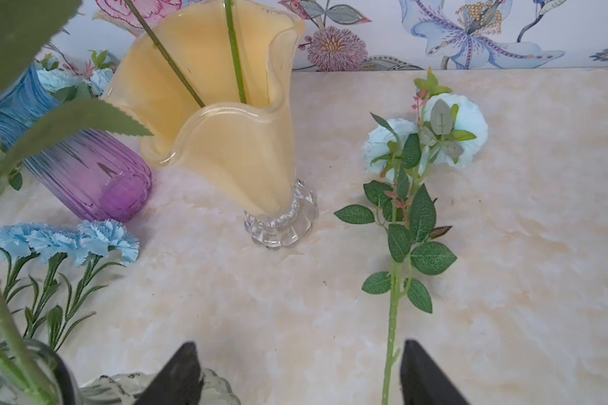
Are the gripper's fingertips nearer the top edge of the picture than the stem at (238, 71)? no
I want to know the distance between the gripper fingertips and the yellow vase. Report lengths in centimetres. 14.7
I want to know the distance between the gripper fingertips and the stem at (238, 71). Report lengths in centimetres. 24.3
